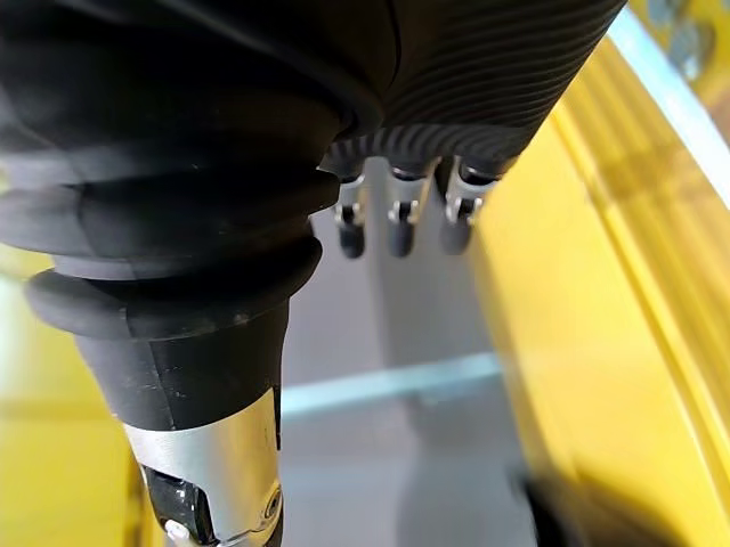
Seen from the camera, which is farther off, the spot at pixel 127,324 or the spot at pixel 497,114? The spot at pixel 497,114
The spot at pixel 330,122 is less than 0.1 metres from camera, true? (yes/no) Yes
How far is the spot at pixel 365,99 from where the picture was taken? About 0.059 metres
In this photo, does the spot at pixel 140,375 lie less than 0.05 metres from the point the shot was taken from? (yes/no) No
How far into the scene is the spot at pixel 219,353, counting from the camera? About 0.065 metres
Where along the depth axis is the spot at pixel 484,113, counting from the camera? About 0.075 metres
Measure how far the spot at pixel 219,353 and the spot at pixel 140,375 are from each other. About 0.015 metres
